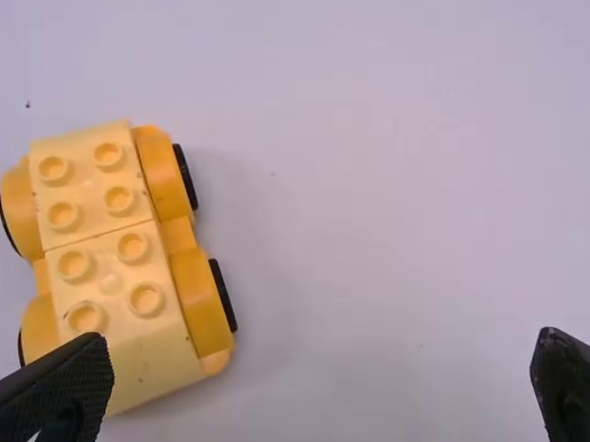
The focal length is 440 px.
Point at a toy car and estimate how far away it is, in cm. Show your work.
Position in the image: (97, 205)
Opposite edges: (63, 134), (146, 400)
Span in the image = sqrt((146 - 63)^2 + (400 - 134)^2) = 279 px
Real span: about 8.8 cm
Depth = focal length * real span / span in the image = 440 * 8.8 / 279 = 13.9 cm
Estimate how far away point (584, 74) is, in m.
0.24
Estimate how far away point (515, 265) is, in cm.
18.8
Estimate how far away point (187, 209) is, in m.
0.15
